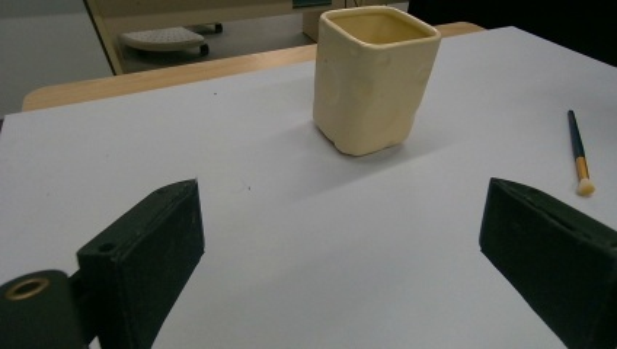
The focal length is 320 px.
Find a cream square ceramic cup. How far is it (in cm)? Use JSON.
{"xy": [374, 77], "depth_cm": 23.7}
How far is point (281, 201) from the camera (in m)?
0.258
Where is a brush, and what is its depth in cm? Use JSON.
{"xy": [579, 154], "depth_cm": 31.6}
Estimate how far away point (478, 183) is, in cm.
28.5
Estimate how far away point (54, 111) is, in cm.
33.0
